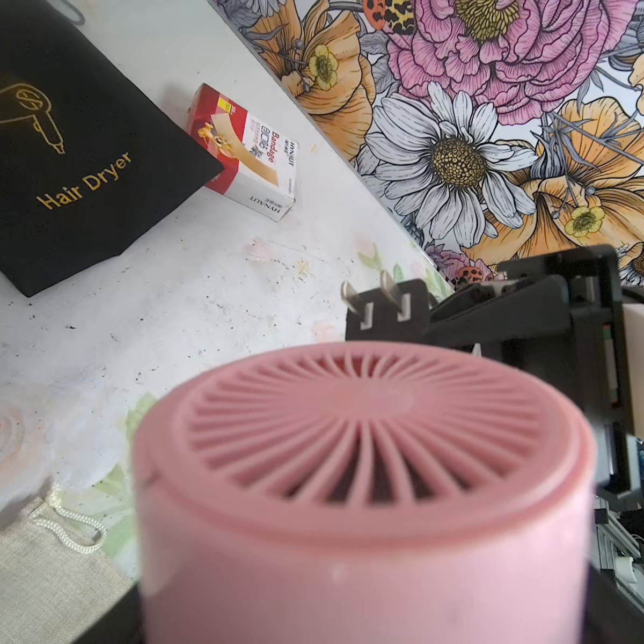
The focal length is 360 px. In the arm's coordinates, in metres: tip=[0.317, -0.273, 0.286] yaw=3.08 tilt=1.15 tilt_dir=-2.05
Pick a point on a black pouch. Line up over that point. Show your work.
Black pouch: pixel (16, 130)
Spot straight below the gripper: (133, 526)
Gap right in the image ≈ -0.174 m
Gap up in the image ≈ 0.287 m
Image right, in the arm's axes = (cos(yaw), sin(yaw)) = (cos(3.08), sin(3.08)) = (-0.998, 0.062)
Image up, in the arm's axes = (-sin(yaw), cos(yaw)) = (-0.062, -0.998)
Move = gap right × image right + gap up × image up = -0.174 × (-0.998, 0.062) + 0.287 × (-0.062, -0.998) = (0.156, -0.297) m
New position = tip + move = (0.317, -0.273) + (0.156, -0.297) = (0.473, -0.570) m
Distance to move = √(0.156² + (-0.297)²) = 0.335 m
Lined up already (within 0.02 m)? 0.335 ≥ 0.02, so no
